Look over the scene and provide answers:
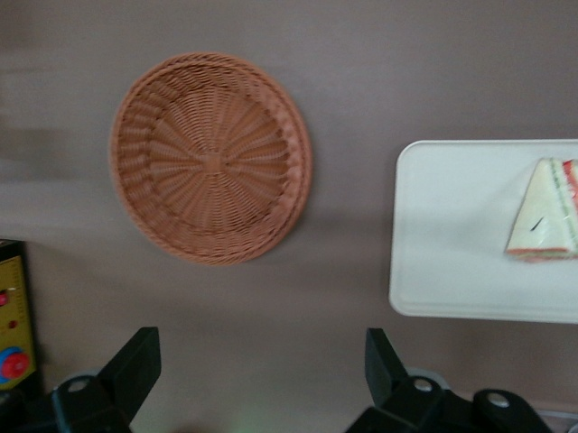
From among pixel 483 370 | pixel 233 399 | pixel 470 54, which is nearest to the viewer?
pixel 470 54

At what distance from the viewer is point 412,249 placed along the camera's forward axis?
1.722 feet

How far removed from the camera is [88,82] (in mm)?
537

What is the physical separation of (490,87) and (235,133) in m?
0.355

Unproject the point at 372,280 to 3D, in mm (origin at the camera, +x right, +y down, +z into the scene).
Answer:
(126, 92, 545)

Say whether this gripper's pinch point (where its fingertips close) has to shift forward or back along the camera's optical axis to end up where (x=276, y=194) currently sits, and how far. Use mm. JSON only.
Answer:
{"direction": "forward", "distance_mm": 359}

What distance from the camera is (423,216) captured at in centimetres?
51.2

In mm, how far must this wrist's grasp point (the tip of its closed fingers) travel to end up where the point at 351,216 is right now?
383

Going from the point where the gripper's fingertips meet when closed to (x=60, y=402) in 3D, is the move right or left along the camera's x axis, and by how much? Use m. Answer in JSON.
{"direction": "left", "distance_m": 0.053}

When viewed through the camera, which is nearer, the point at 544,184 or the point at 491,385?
the point at 544,184

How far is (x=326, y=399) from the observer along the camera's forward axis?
0.603 metres

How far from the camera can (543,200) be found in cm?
47.1

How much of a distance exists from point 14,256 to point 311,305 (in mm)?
511

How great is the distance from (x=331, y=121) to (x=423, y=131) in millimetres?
128

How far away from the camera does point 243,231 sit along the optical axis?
0.540 meters

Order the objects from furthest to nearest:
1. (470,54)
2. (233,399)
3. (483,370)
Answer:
(233,399)
(483,370)
(470,54)

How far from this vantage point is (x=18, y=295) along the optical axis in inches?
23.87

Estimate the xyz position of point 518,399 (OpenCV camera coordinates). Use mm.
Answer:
(63, 49, 96)

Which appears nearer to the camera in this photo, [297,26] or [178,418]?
[297,26]

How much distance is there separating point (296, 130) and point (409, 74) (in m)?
0.174

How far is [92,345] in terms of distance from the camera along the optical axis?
645 mm

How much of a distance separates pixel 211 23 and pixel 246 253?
0.332m

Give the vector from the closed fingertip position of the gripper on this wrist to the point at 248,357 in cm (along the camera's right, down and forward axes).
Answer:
(-6.2, 18.4, 44.2)

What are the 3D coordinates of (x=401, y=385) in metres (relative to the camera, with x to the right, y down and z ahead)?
(0.033, 0.050, 0.105)

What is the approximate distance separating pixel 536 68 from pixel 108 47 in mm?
599

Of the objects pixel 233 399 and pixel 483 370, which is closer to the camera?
pixel 483 370

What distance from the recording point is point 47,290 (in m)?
0.631
